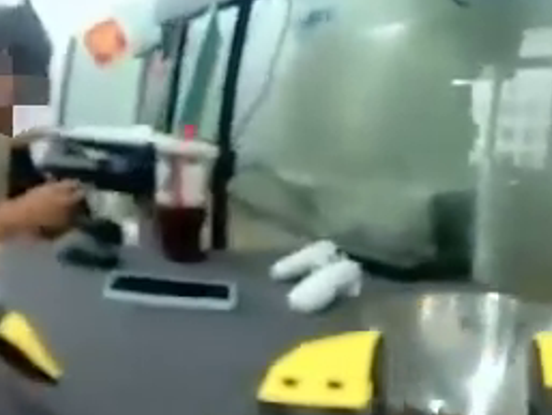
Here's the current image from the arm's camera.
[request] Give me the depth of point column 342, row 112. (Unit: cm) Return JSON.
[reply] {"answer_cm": 108.7}
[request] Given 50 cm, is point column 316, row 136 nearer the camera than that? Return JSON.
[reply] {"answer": false}
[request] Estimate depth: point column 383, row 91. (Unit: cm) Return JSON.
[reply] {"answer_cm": 94.6}
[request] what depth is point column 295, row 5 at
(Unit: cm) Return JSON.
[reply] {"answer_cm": 133.1}
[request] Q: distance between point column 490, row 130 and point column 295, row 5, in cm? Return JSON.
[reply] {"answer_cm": 87.2}
